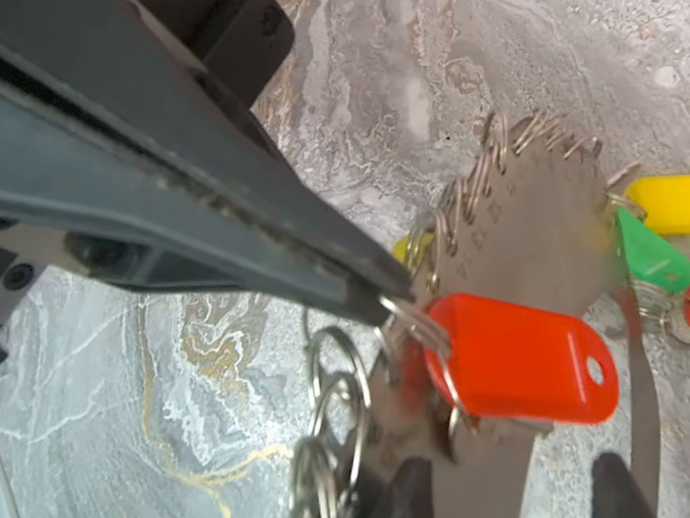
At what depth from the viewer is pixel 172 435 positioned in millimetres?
283

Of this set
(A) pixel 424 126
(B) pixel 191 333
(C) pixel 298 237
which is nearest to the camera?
(C) pixel 298 237

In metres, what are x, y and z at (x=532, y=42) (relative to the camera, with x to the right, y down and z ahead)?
(0.086, -0.094, 0.255)

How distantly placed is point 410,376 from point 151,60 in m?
0.061

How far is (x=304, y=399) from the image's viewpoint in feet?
0.851

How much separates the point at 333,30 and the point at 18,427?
21.9 centimetres

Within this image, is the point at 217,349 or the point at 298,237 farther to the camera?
the point at 217,349

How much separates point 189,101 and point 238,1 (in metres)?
0.066

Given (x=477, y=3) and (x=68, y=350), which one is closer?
(x=477, y=3)

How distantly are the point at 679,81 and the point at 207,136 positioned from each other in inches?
8.15

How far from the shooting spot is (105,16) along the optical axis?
0.097m

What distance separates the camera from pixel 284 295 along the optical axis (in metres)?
0.096

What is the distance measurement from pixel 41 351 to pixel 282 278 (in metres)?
0.273

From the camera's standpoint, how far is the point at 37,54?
0.314 ft

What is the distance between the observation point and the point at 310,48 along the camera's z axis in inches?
12.48

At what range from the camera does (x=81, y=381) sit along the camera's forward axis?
0.314 meters

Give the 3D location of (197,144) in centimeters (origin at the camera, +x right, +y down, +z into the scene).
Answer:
(-2.0, -1.6, 9.1)

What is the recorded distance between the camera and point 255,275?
0.092 m

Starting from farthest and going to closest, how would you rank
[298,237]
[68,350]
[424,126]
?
1. [68,350]
2. [424,126]
3. [298,237]

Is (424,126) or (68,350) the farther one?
(68,350)

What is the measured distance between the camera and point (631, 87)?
0.226 metres

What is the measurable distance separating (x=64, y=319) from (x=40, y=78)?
0.830 ft

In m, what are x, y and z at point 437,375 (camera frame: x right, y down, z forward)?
(0.016, 0.017, 0.099)
